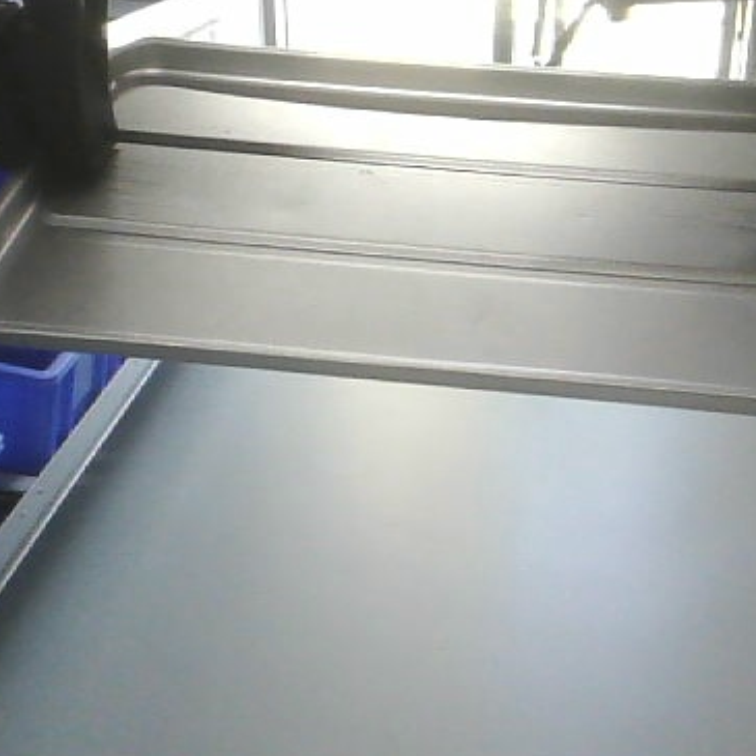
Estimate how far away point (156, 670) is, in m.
1.42
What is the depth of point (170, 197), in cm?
29.9
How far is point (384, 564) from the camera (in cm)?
161.2
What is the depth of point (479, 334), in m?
0.26
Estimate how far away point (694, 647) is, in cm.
142.6
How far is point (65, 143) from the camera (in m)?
0.29
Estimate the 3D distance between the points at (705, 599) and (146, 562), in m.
0.87
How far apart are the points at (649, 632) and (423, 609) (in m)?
0.33
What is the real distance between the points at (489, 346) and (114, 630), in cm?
137.2
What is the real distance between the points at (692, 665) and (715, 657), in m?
0.05
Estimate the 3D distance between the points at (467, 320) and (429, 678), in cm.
119.8
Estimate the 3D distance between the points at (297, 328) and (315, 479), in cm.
163.3
